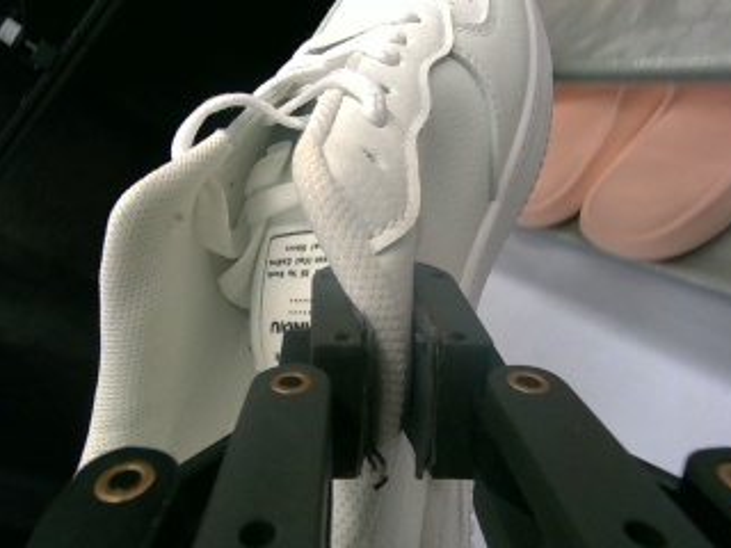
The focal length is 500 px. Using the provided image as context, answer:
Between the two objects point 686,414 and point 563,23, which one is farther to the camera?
point 686,414

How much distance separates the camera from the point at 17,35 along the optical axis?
35.80 inches

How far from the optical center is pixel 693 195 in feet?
1.045

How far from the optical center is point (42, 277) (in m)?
1.086

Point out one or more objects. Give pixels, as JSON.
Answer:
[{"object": "white tongue label", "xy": [293, 293]}]

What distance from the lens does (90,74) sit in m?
1.021

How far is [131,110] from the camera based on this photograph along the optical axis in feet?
3.586

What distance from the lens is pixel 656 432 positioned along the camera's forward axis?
0.979 ft

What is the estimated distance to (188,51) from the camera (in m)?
1.115

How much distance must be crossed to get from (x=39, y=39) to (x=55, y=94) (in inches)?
4.43

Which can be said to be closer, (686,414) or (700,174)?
(686,414)

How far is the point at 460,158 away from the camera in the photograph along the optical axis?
0.436 feet

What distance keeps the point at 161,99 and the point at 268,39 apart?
0.984ft

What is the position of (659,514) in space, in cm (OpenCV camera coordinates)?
(2.8, 2.3, 4.9)

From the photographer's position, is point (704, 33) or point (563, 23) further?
point (563, 23)

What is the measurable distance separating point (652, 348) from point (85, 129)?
114.0cm

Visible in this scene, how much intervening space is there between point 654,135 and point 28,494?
153.0cm

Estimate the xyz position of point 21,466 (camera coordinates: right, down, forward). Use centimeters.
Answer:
(-86.5, 48.6, 118.9)
